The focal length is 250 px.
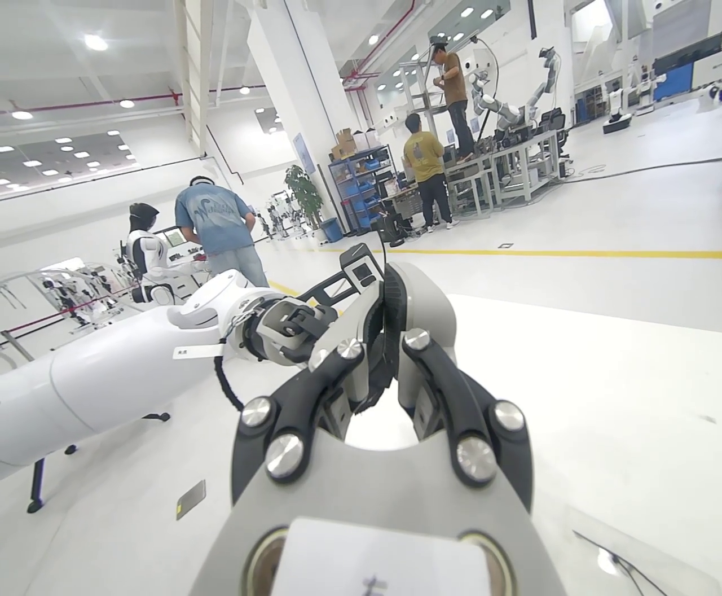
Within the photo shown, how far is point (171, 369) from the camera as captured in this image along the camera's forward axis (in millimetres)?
241

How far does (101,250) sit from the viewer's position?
18.433ft

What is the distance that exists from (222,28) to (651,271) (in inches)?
264.20

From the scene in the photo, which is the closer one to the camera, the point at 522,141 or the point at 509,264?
the point at 509,264

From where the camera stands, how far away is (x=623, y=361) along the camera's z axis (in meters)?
0.401

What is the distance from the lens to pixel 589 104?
17.027ft

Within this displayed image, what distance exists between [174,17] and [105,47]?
1223mm

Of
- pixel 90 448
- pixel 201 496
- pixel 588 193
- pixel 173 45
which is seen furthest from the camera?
pixel 173 45

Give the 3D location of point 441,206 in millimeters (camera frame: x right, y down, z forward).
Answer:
(896, -1085, 3796)

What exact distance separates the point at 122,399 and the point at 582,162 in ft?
19.035

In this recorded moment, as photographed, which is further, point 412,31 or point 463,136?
point 412,31

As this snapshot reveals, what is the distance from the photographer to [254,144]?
6402 millimetres

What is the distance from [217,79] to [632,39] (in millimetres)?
7991

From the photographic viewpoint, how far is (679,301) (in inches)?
51.45

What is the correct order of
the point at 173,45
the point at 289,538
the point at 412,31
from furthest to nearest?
the point at 412,31, the point at 173,45, the point at 289,538

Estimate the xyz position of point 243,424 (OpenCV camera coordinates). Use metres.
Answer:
(-0.037, 0.039, 0.067)

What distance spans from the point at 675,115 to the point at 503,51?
324.7 cm

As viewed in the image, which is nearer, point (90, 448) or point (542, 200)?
point (90, 448)

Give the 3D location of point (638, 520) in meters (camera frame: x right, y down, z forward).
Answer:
(0.256, 0.241, 0.249)

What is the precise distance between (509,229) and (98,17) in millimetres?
6475

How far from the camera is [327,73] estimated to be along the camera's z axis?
456.0cm

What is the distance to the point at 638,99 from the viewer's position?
483.4cm

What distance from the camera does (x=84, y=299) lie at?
4.481m
